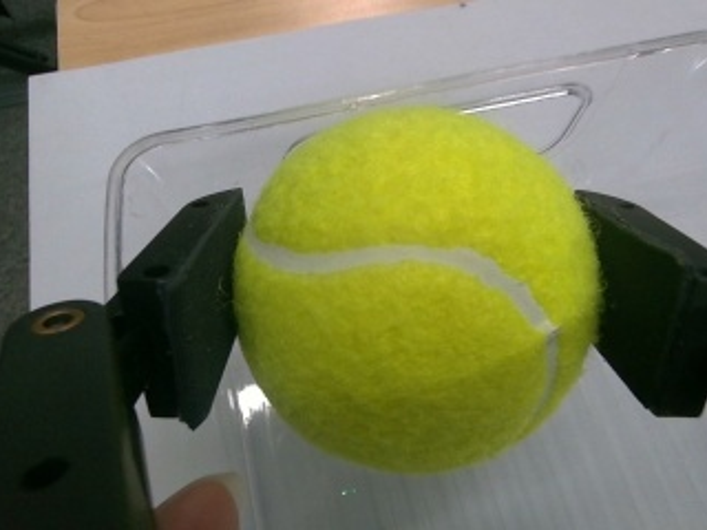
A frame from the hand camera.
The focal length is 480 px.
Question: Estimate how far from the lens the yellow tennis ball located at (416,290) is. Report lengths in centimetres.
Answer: 7.5

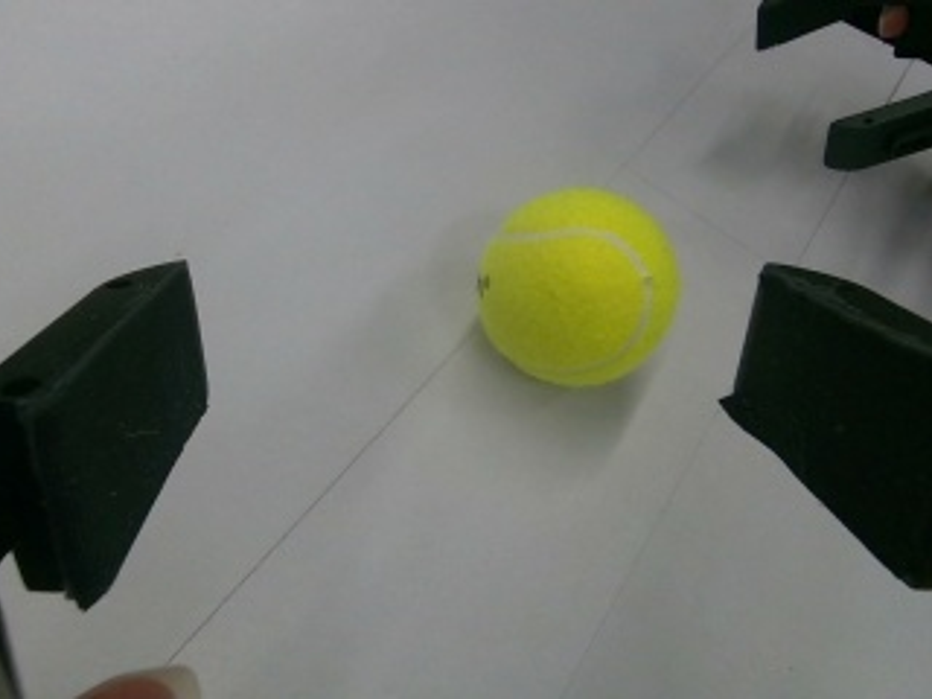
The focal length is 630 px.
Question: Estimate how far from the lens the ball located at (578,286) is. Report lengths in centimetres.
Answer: 18.7

